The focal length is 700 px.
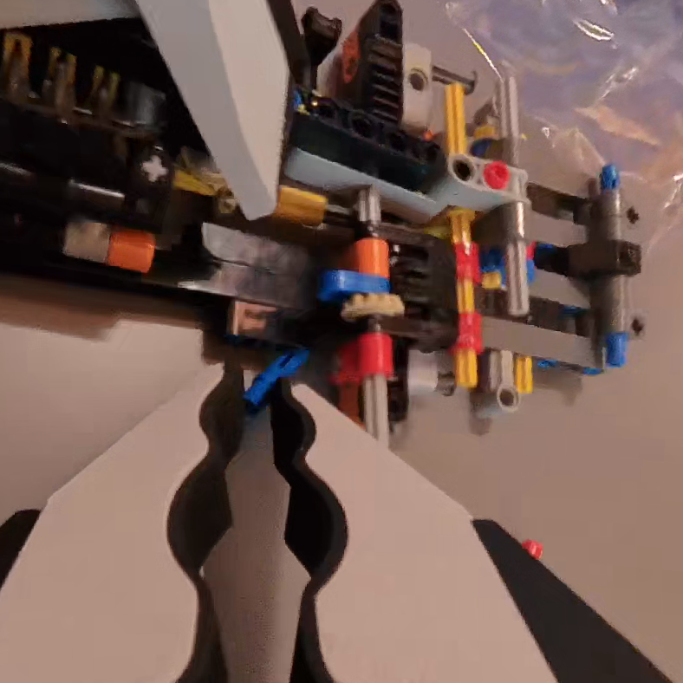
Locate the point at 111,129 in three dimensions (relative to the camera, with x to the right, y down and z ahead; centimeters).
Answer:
(-3.9, -3.4, 11.9)

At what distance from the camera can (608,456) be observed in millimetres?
204

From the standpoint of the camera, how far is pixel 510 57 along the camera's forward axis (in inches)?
9.05

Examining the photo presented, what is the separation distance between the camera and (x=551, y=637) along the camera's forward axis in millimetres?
76

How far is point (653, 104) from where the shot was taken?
0.253 m

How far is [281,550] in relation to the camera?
147 millimetres

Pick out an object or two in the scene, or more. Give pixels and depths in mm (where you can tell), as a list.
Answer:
- blue pin [270,379]
- model [419,239]: 155 mm

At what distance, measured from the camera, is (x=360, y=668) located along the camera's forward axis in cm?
6.9

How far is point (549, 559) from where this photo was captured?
0.601 feet

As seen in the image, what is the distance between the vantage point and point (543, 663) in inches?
2.85

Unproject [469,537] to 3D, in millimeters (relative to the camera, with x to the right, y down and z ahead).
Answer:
(16, 26, 90)
